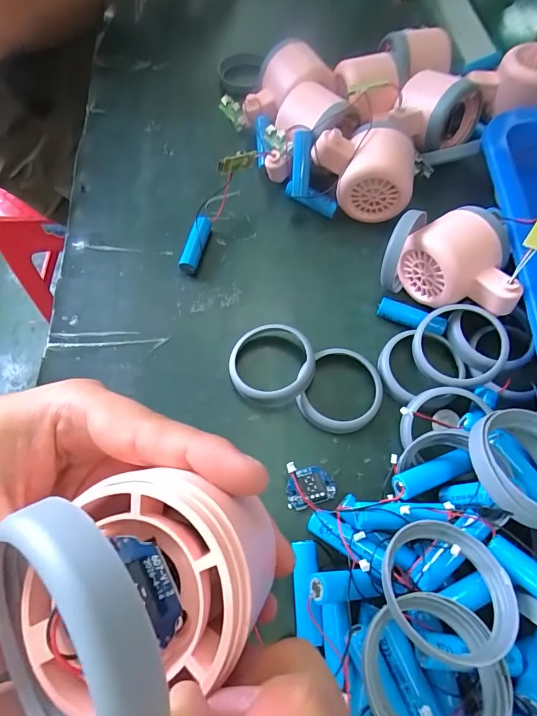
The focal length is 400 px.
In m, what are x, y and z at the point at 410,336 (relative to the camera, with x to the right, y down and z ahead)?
(0.101, -0.015, 0.281)

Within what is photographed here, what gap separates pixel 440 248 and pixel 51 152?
55.1 centimetres

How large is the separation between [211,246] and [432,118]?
20.8cm

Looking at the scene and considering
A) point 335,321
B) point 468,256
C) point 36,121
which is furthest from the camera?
point 36,121

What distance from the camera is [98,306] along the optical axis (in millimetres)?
300

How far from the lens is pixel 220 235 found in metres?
0.33

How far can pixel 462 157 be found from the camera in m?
0.33

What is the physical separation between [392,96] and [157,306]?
0.849 ft

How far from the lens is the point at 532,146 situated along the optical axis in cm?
33.4

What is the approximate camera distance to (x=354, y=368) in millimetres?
285

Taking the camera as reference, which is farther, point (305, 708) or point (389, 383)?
point (389, 383)

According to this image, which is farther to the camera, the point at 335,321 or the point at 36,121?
the point at 36,121

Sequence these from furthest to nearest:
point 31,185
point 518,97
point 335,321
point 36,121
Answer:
point 31,185 → point 36,121 → point 518,97 → point 335,321

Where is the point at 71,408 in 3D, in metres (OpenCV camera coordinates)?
(-0.067, 0.017, 0.134)

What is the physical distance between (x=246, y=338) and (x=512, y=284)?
176 millimetres

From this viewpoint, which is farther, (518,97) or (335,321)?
(518,97)

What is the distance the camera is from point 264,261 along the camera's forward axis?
320mm

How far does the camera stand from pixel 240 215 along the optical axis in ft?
1.12

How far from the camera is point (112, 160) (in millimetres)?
364

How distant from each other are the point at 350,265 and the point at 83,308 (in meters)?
0.21

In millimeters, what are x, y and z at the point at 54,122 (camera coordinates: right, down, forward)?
(-278, -305, 513)

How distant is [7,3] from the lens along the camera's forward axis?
354 millimetres
